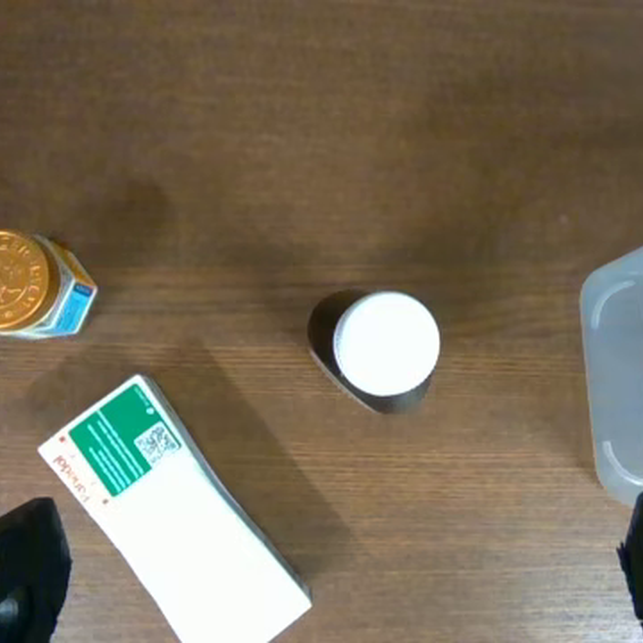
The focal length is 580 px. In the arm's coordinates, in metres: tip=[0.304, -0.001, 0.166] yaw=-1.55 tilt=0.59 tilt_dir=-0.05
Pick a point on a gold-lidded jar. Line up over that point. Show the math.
Gold-lidded jar: at (2, 270)
Where the gripper would land: (332, 444)
Error right in the image ≈ -0.128 m
Error up in the image ≈ 0.069 m
Image right, in the arm's axes = (cos(yaw), sin(yaw)) = (cos(-1.55), sin(-1.55)) = (0.021, -1.000)
Image up, in the arm's axes = (-sin(yaw), cos(yaw)) = (1.000, 0.021)
Move = error right * image right + error up * image up = -0.128 * (0.021, -1.000) + 0.069 * (1.000, 0.021) = (0.066, 0.129) m
Target = tip + move = (0.304, -0.001) + (0.066, 0.129) = (0.370, 0.128) m
Length of the move = sqrt(0.066^2 + 0.129^2) = 0.145 m
Lined up to begin with (within 0.02 m)? 0.145 >= 0.02, so no
